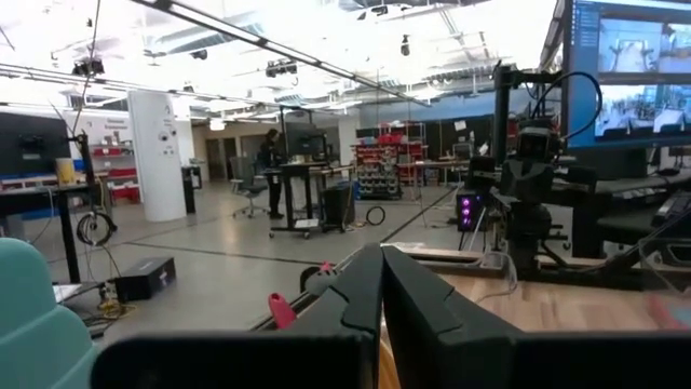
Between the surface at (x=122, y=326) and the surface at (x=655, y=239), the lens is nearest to the surface at (x=655, y=239).
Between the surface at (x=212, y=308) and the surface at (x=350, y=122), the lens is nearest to the surface at (x=212, y=308).
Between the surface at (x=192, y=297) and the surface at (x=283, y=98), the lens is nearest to the surface at (x=192, y=297).
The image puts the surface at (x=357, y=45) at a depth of 4.69 m.
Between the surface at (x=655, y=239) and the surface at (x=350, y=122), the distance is 4.83 m.
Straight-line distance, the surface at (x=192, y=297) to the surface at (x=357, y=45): 3.67 m.
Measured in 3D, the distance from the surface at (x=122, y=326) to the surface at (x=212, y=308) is 0.66 m.
